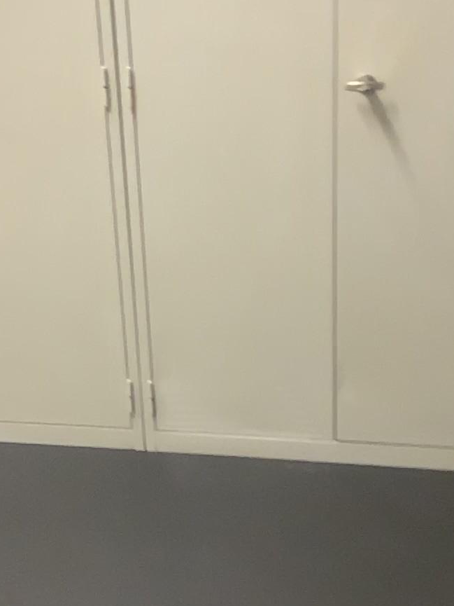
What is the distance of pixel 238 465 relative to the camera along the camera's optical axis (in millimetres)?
2833

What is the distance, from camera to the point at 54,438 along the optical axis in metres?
2.97

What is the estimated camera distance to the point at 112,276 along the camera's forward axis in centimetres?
276

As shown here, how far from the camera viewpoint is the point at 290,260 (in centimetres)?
266

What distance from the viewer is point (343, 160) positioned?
2548mm

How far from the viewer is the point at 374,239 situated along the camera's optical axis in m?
2.60

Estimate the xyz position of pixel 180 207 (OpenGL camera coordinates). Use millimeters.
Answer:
(-112, 228, -2665)

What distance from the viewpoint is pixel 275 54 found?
8.17 ft

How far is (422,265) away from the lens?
8.55 ft

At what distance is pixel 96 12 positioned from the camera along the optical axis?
252 cm
